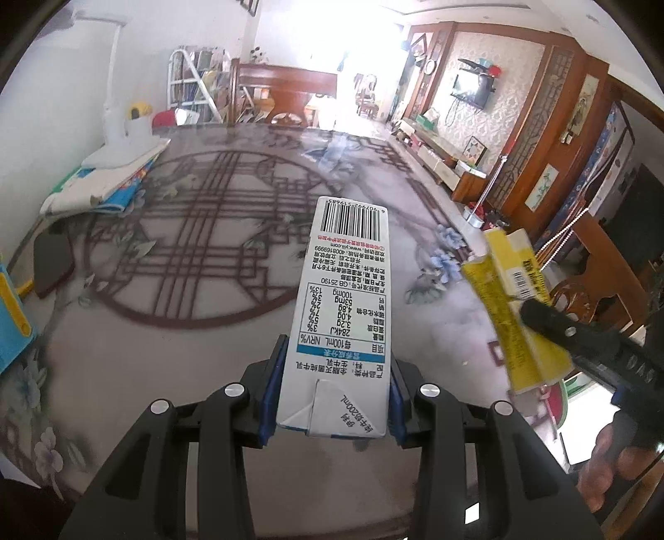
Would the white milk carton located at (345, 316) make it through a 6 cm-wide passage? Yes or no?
yes
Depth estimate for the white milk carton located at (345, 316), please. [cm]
Its depth is about 9.6 cm.
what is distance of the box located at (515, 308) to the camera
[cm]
13.2 cm.
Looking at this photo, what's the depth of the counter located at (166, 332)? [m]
Somewhere near 0.207 m.
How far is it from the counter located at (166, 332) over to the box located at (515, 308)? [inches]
~11.4 in
